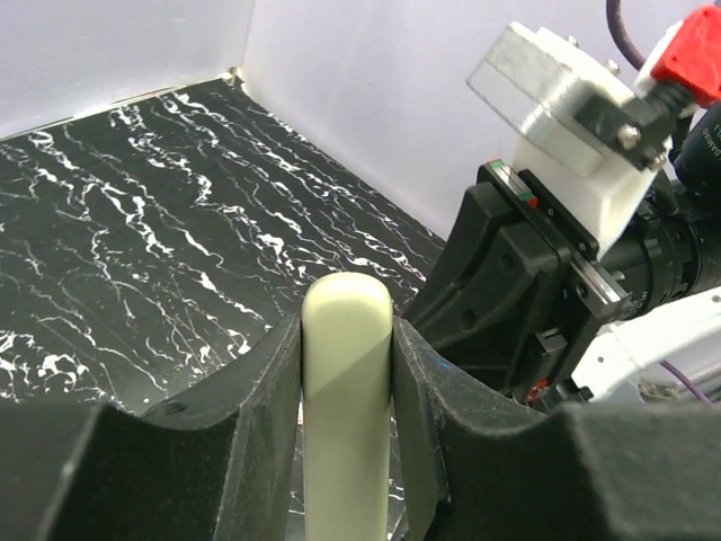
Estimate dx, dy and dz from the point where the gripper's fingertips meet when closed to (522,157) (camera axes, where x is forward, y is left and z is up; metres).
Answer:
(0.032, -0.072, 0.066)

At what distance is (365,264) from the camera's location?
2.301 ft

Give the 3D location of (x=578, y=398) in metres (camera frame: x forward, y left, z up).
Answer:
(0.485, -0.251, -0.138)

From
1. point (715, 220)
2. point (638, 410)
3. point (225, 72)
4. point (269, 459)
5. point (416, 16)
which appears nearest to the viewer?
point (638, 410)

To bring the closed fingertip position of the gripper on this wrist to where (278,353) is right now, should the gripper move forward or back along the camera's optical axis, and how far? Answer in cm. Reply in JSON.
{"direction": "back", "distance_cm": 4.3}

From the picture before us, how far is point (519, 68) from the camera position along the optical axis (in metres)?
0.133

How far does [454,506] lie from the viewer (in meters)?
0.066

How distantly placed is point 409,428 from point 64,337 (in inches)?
19.18

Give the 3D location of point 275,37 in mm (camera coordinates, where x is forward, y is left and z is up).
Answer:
(843, 148, 454)

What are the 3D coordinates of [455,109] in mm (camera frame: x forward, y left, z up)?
(711, -167, 265)

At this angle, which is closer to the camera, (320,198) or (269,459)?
(269,459)

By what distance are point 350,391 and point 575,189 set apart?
0.107 metres

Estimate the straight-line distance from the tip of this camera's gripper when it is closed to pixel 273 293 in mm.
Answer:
464

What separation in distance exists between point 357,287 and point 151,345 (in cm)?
44.0

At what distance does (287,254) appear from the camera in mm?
654

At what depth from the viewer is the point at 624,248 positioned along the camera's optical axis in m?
0.185

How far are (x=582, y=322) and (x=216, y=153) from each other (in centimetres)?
68.5

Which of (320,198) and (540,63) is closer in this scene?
(540,63)

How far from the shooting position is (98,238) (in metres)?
0.557

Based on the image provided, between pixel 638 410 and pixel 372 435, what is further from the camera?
pixel 372 435

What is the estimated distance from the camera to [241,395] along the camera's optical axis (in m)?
0.081

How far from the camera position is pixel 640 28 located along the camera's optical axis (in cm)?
53.5

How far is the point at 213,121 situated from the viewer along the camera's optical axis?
0.788 metres

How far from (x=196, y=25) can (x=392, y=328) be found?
2.729 ft

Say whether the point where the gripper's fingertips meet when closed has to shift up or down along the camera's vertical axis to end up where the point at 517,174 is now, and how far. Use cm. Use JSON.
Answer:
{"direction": "up", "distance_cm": 6.0}

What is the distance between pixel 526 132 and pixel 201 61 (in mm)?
860

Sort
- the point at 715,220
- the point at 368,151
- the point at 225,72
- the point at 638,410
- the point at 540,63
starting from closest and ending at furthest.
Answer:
1. the point at 638,410
2. the point at 540,63
3. the point at 715,220
4. the point at 368,151
5. the point at 225,72
